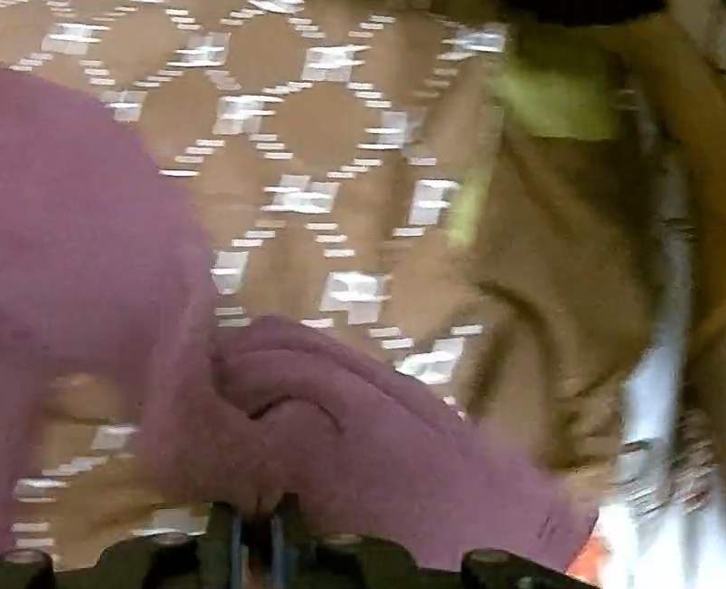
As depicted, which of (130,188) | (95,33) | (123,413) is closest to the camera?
(123,413)

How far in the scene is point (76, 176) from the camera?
0.37m

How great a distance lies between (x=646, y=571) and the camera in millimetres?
325

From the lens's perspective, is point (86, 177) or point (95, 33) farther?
point (95, 33)

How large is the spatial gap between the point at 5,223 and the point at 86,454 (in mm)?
149

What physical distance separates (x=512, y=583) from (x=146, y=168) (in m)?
0.35

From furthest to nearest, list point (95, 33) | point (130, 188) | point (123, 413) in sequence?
point (95, 33)
point (130, 188)
point (123, 413)

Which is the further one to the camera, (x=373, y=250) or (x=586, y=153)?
(x=586, y=153)

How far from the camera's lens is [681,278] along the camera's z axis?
1.307ft

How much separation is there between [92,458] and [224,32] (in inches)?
11.21

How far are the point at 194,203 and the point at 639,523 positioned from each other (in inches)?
12.20

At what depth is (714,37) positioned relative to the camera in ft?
1.26

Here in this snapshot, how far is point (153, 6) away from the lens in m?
0.44

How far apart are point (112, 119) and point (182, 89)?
1.97 inches

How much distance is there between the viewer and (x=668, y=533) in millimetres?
335

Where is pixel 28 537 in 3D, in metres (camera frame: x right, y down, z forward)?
(-0.159, 0.117, 0.280)

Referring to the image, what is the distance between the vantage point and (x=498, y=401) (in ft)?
1.11

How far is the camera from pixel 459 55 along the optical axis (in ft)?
1.20

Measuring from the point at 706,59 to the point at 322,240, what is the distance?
29.5 centimetres

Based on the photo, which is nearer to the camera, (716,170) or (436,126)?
(436,126)

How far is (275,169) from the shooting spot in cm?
38.0

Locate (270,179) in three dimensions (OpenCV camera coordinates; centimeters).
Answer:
(-5.1, -6.6, 37.8)

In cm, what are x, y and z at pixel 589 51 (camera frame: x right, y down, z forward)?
(15.1, -15.7, 40.1)
